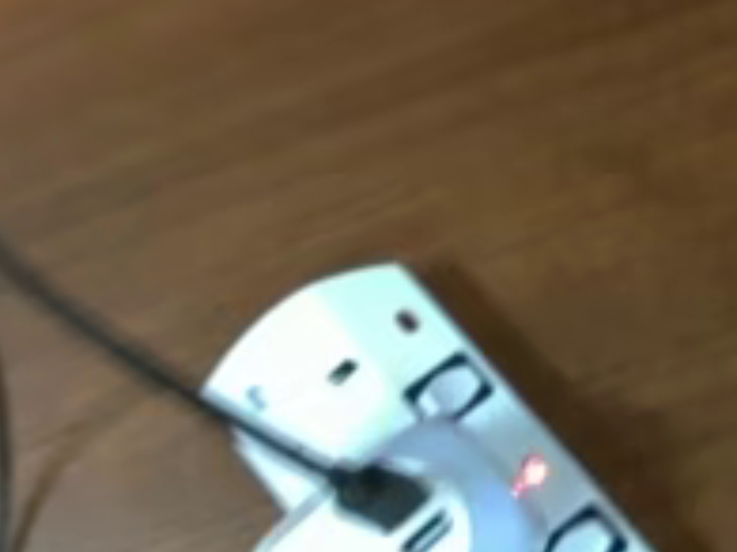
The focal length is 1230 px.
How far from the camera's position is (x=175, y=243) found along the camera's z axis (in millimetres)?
384

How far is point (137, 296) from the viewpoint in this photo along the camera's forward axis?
1.259ft

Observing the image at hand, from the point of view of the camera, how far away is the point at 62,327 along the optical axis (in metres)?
0.390

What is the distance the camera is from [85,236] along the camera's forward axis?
395 mm

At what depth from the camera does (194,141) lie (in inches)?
15.41

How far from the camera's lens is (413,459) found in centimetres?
28.7

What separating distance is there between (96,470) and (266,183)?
0.328ft

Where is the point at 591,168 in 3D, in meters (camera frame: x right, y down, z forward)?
(0.064, -0.030, 0.346)

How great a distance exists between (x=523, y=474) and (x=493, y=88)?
0.388 feet

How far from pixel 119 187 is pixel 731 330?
0.636 ft

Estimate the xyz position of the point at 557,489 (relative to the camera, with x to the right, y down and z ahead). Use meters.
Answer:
(0.049, 0.054, 0.306)

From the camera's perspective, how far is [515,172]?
1.160ft

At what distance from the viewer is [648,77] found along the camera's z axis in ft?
1.141

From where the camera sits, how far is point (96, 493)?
372mm

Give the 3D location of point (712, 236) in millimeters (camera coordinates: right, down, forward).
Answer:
(95, -11, 330)
